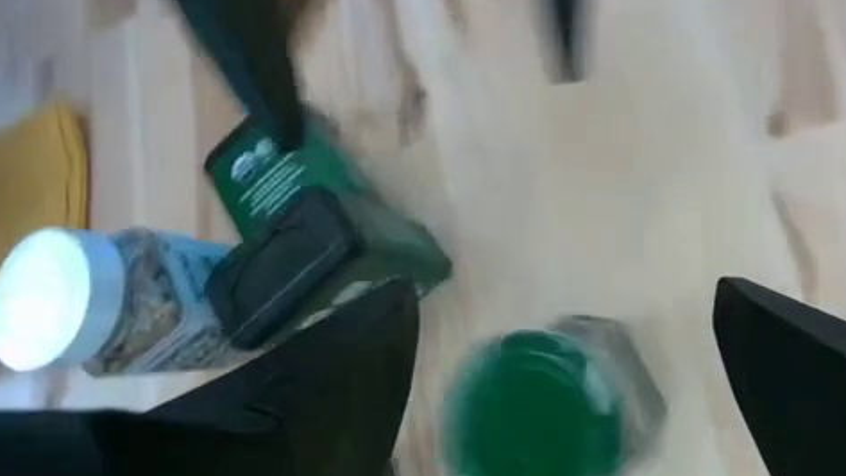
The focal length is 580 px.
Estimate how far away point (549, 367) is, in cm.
13.3
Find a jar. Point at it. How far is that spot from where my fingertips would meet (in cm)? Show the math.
Where the fingertips would meet: at (559, 314), depth ≈ 11.0 cm
Jar: at (97, 299), depth ≈ 18.0 cm
Ahead = object depth - fingertip depth = 18.0 - 11.0 = 7.0 cm
Right of the fingertips ≈ -13.9 cm
Down from the fingertips ≈ 0.8 cm
Total distance = √(ahead² + right² + down²) = √(7.0² + (-13.9)² + 0.8²) = 15.6 cm
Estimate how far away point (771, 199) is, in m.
0.225
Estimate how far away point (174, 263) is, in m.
0.215
